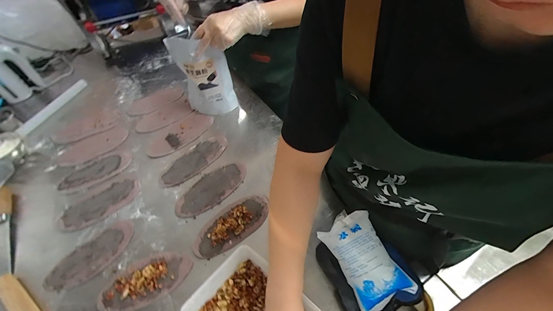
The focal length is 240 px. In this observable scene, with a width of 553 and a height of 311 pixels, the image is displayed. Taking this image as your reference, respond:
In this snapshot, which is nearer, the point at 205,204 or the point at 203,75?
the point at 205,204

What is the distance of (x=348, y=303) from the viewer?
1.359ft

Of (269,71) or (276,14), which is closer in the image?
(276,14)

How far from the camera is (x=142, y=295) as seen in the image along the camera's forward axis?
443 mm

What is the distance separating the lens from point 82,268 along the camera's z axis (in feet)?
1.566

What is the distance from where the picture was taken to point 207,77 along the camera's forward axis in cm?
66.7

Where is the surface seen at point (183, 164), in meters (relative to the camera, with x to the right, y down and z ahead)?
(-0.255, 0.026, 0.646)

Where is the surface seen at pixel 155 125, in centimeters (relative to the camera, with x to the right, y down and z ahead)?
(-38.6, -9.5, 75.1)

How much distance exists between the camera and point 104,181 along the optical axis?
0.618m

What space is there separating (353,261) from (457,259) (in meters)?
0.200

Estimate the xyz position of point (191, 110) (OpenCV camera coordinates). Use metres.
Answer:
(-0.284, -0.152, 0.793)

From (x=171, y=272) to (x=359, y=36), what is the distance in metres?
0.508

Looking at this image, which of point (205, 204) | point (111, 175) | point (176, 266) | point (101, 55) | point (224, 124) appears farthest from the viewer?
point (101, 55)

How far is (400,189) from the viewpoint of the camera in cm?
29.2

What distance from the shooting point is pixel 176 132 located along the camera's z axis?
72.0 cm

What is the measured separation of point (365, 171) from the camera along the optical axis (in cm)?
38.7

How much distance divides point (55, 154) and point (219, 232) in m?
0.570

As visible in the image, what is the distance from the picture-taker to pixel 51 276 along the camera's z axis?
464mm

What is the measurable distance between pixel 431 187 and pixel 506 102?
106 millimetres

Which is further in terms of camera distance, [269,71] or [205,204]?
[269,71]

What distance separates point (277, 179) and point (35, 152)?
0.790 m

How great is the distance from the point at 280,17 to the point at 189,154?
438 millimetres

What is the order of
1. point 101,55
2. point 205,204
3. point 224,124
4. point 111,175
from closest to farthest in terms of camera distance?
point 205,204 < point 111,175 < point 224,124 < point 101,55
